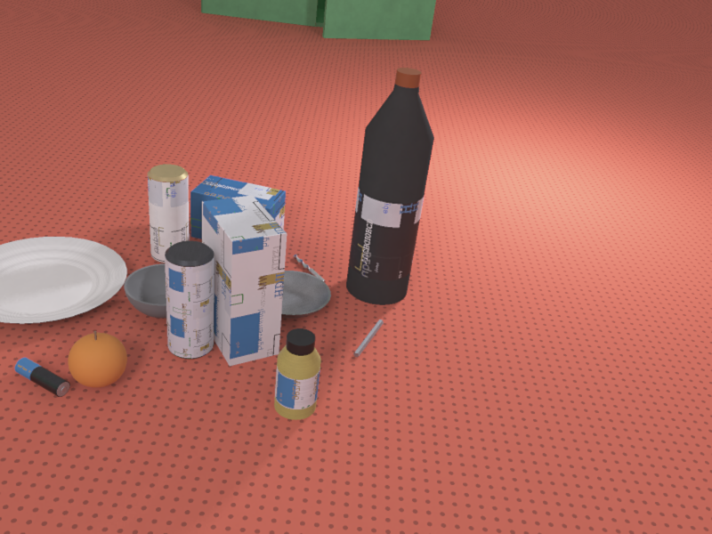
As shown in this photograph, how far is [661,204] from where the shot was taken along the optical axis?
4.517 feet

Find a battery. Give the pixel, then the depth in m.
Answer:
(42,376), 0.735 m

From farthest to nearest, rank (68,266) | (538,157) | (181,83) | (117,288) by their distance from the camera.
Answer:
(181,83), (538,157), (68,266), (117,288)

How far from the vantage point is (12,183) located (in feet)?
3.750

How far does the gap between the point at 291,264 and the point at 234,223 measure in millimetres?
270

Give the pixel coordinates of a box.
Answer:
(245, 277)

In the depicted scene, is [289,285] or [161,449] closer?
[161,449]

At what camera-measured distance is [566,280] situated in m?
1.071

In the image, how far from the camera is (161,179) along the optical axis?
3.002 feet

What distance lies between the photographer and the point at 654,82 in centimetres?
225.2

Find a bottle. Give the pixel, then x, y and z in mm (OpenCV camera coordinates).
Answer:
(297,376), at (-60, 112, 715)

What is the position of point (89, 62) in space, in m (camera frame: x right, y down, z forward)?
(-0.676, -0.518, 1.757)

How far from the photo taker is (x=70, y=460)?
2.182ft

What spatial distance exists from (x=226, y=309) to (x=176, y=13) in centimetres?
185.2

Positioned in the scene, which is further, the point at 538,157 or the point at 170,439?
the point at 538,157

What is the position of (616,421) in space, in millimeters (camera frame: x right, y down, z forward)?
(301, 179, 802)

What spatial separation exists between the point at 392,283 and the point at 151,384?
34.3cm

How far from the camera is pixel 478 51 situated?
235.5 centimetres

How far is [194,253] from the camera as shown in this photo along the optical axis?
760 mm

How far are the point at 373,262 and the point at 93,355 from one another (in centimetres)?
37.1

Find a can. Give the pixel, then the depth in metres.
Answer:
(167, 208), 0.935 metres
